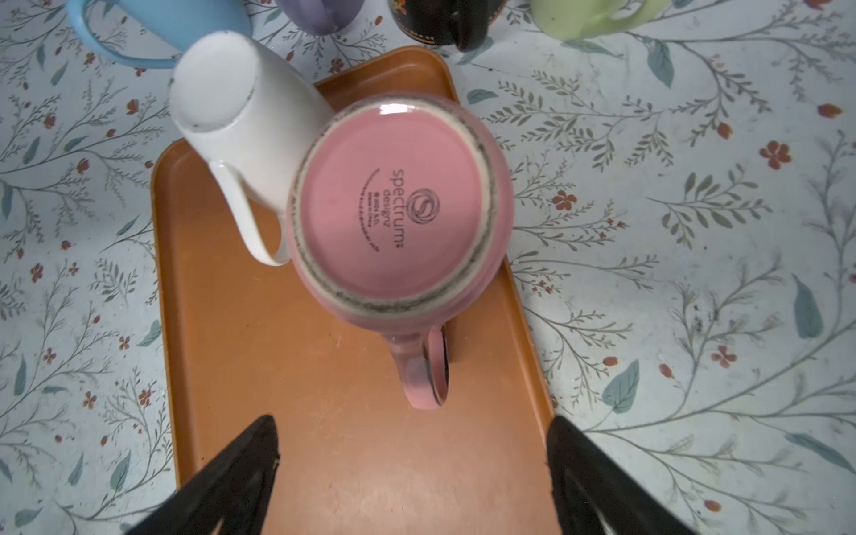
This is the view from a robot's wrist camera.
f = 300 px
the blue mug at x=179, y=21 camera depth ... 22.9 centimetres
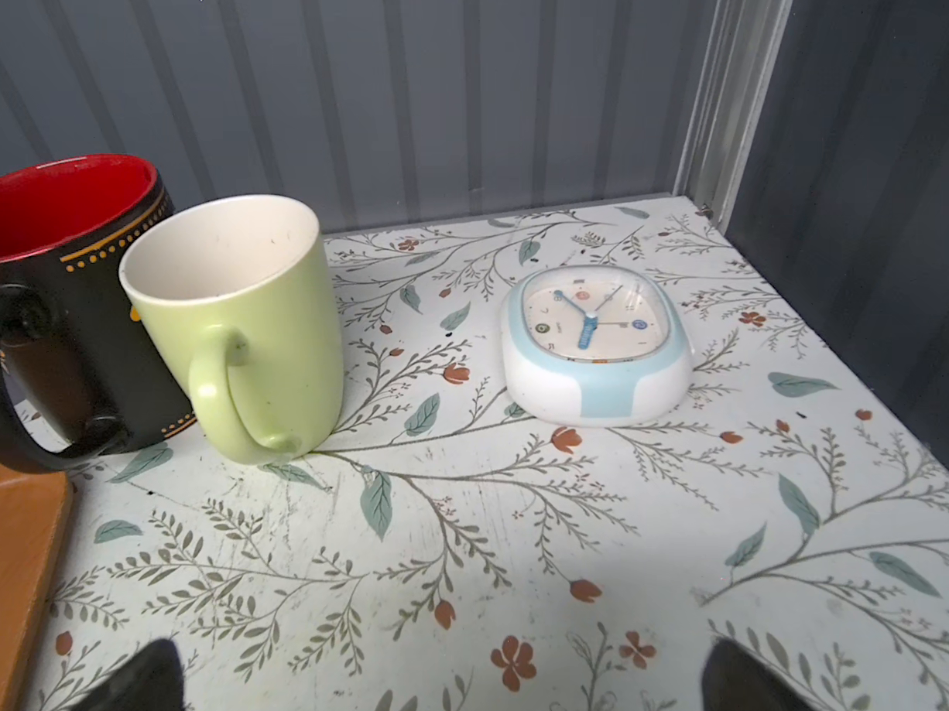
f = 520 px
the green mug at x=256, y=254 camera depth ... 26.0 centimetres
